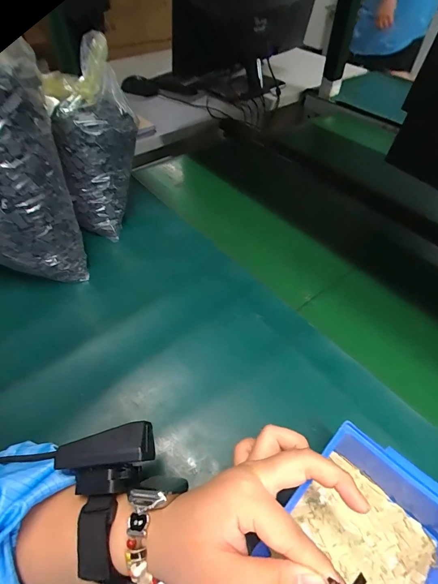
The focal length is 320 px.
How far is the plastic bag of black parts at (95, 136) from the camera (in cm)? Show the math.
Edges: (92, 31), (116, 240)
Physical size ≈ 30.2 cm
Size in the image = sqrt((116 - 92)^2 + (240 - 31)^2) = 210 px
Depth = focal length * physical size / size in the image = 320 * 30.2 / 210 = 46.0 cm
